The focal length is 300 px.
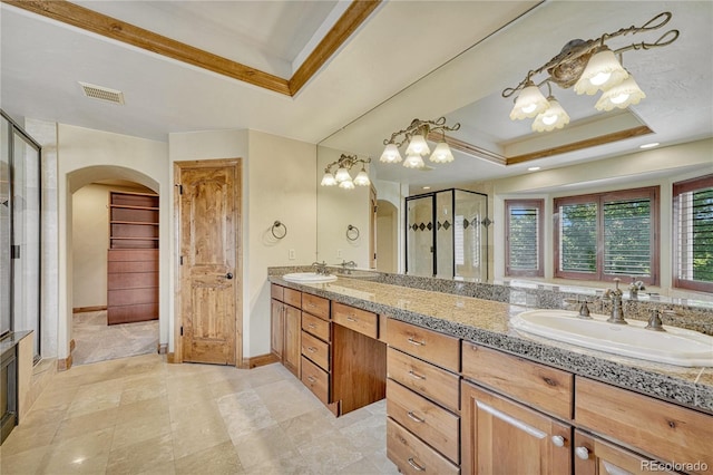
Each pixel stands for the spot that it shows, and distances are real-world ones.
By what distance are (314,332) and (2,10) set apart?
8.01 feet

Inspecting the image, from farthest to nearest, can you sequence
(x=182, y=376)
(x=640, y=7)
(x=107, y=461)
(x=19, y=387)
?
(x=182, y=376) > (x=19, y=387) > (x=107, y=461) > (x=640, y=7)

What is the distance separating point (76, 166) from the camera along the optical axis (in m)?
2.95

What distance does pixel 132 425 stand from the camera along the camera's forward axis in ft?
6.57

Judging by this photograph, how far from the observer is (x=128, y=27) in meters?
1.75

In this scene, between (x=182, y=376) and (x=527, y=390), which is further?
(x=182, y=376)

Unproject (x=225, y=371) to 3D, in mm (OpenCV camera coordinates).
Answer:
(-1244, 1276, 2861)

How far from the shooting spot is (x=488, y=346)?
113cm

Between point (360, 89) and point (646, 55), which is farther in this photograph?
point (360, 89)

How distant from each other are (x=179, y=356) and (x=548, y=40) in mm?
3845

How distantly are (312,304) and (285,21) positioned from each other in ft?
6.35

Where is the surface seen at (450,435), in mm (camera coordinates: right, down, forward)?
(393, 826, 1257)

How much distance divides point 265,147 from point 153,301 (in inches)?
136

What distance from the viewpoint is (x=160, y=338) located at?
3.29 meters

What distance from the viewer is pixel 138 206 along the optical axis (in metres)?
5.04

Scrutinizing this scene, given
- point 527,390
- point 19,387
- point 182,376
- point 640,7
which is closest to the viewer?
point 527,390

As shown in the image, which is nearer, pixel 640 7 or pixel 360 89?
pixel 640 7

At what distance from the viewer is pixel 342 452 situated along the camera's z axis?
174 cm

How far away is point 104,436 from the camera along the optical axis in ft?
6.19

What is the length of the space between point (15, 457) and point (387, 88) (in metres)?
3.19

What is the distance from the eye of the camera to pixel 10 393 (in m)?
2.01

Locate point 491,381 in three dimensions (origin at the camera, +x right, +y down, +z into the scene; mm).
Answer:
(500, 533, 1112)

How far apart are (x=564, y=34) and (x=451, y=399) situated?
1813 millimetres
